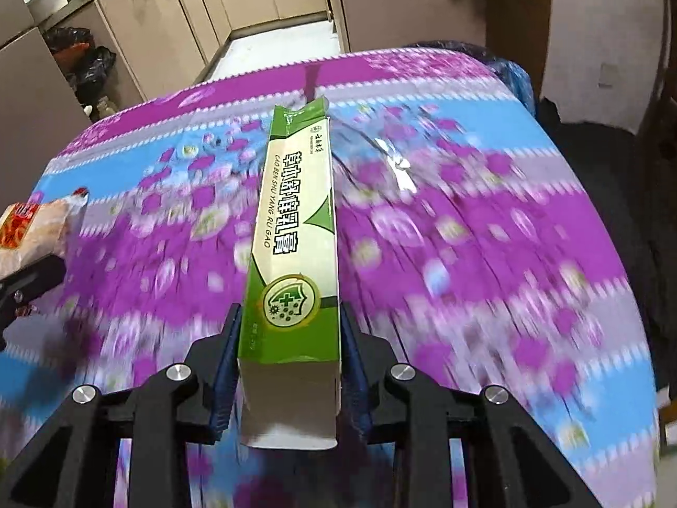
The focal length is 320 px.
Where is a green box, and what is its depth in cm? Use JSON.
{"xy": [297, 249], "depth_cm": 11.8}
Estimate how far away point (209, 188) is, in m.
0.237
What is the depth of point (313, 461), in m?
0.113
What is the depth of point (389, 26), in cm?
88.8
